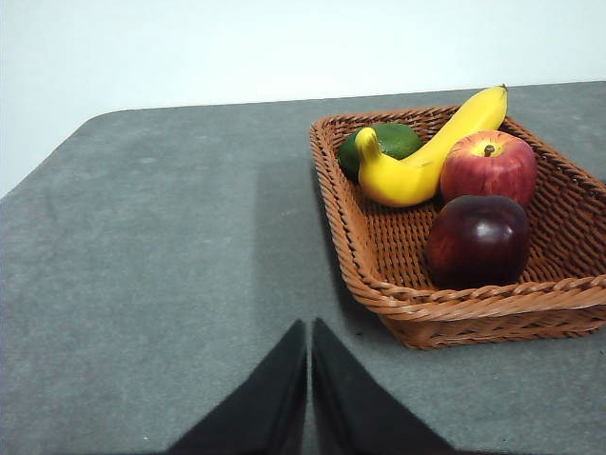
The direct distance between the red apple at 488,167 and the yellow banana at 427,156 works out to 67 millimeters.
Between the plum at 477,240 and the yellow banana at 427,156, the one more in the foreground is the plum.
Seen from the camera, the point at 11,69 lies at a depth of 646 millimeters.
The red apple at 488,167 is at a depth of 311 millimeters.
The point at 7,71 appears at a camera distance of 647 millimeters.
